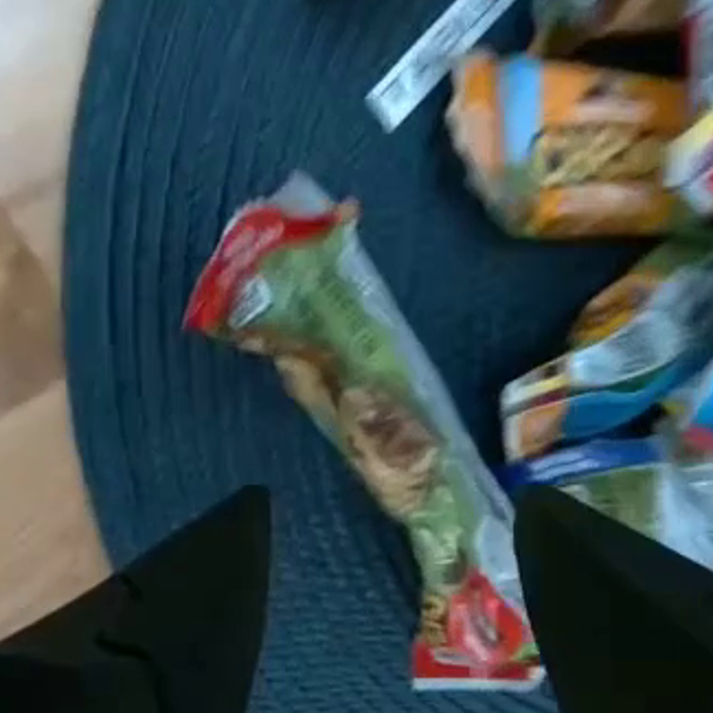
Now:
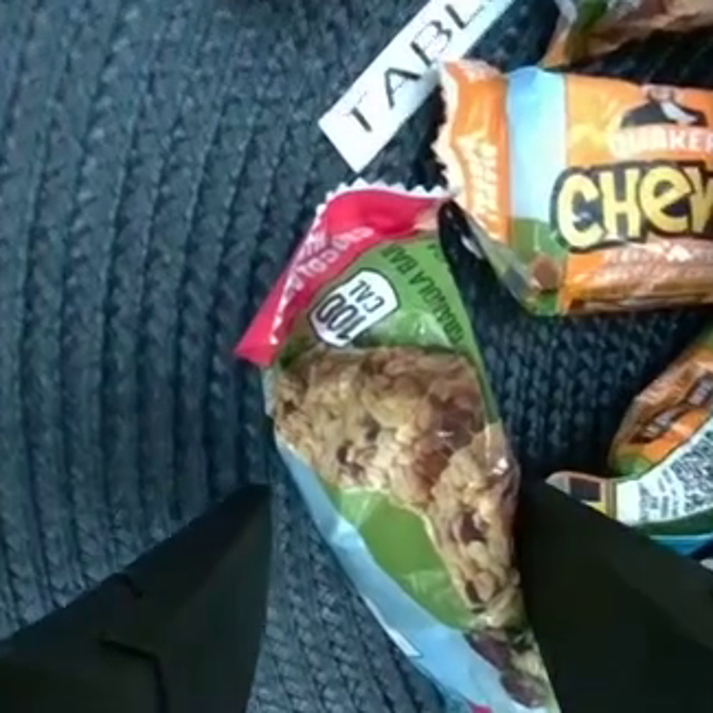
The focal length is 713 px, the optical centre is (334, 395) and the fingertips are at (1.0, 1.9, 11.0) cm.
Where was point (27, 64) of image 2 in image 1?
[177, 45]
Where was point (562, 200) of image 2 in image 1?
[537, 151]
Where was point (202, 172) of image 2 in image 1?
[289, 123]
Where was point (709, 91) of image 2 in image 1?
[644, 74]
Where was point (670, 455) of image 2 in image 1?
[610, 335]
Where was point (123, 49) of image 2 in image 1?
[240, 36]
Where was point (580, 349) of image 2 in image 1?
[553, 268]
